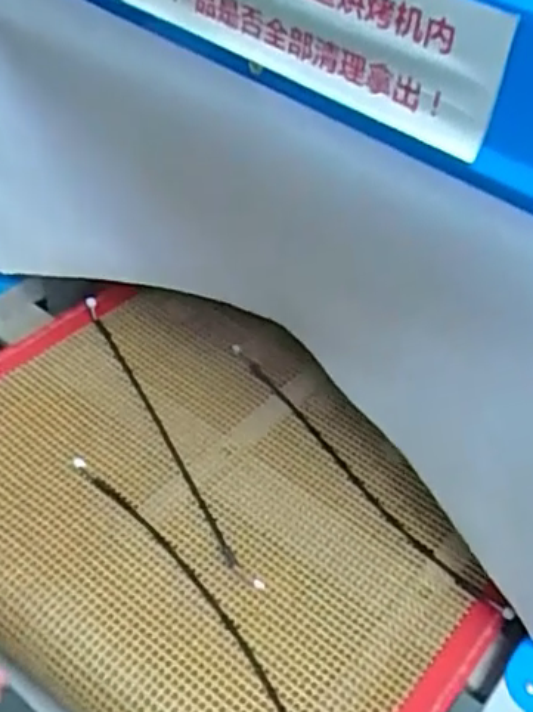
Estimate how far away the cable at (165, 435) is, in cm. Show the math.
Edges: (86, 298), (256, 588)
Physical size ≈ 23.4 cm
Size in pixels = √((256 - 86)² + (588 - 298)²) = 336 px
Focal length ≈ 840 px
Depth = focal length · physical size / size in pixels = 840 · 23.4 / 336 = 58.5 cm
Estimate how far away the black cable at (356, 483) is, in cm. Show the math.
Edges: (229, 350), (508, 620)
Physical size ≈ 26.9 cm
Size in pixels = √((508 - 229)² + (620 - 350)²) = 388 px
Depth = focal length · physical size / size in pixels = 840 · 26.9 / 388 = 58.2 cm
